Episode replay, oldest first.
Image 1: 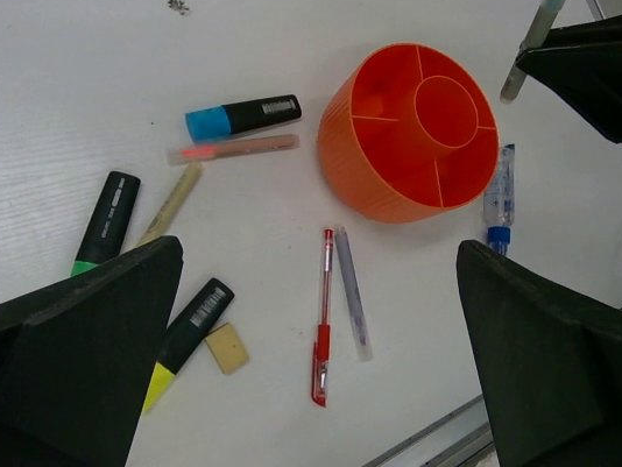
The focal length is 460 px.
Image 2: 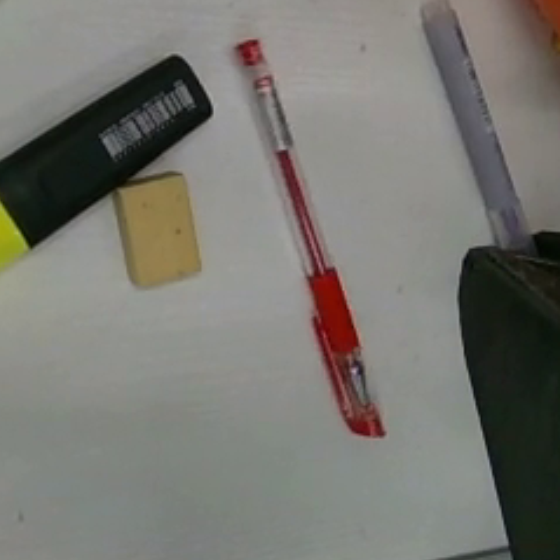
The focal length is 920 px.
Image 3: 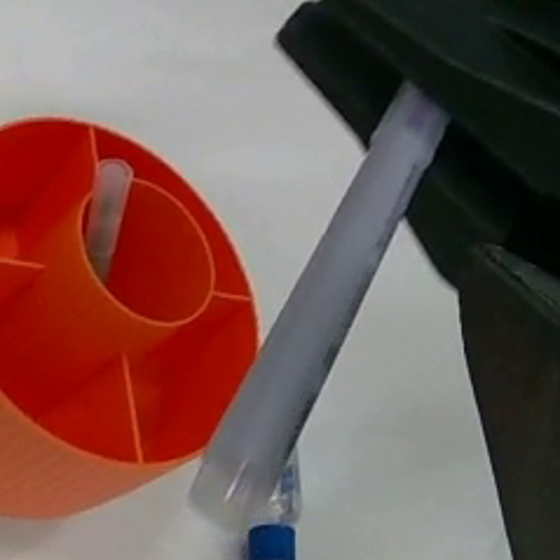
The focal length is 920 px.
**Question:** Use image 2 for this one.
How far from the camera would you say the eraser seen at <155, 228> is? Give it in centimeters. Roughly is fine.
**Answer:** 29 cm

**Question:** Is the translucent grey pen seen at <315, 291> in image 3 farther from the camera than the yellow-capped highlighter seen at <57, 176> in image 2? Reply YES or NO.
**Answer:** NO

